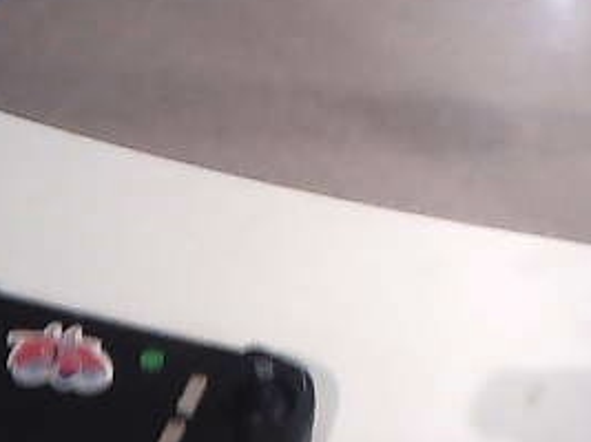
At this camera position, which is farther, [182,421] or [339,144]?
[339,144]

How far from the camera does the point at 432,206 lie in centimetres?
155.9

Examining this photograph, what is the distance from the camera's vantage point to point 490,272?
20.23 inches

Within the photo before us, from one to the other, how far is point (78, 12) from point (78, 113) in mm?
344

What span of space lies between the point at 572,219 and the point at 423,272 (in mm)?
1090

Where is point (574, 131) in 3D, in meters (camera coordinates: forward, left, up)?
(1.714, -0.474, 0.152)

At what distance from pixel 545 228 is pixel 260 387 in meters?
1.19

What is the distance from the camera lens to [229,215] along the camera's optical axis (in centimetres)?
54.2

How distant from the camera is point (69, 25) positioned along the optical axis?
194.8 centimetres

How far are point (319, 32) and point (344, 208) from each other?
56.82 inches

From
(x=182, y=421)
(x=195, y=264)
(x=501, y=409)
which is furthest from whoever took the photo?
(x=195, y=264)

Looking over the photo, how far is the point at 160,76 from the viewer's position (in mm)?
1823

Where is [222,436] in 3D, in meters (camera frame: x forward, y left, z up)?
(0.382, 0.028, -0.083)

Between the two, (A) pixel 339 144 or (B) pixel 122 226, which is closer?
(B) pixel 122 226

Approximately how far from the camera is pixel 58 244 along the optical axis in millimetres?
516

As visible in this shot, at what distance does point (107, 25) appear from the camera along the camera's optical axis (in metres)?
1.95

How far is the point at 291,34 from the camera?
1938 millimetres

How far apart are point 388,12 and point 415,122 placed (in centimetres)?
37.3

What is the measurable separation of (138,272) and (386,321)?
126 millimetres

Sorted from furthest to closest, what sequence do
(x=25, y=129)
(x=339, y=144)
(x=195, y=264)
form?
(x=339, y=144)
(x=25, y=129)
(x=195, y=264)

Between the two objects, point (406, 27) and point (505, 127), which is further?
point (406, 27)

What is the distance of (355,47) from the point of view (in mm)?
1908

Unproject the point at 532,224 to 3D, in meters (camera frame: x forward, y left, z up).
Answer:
(1.530, -0.361, -0.005)
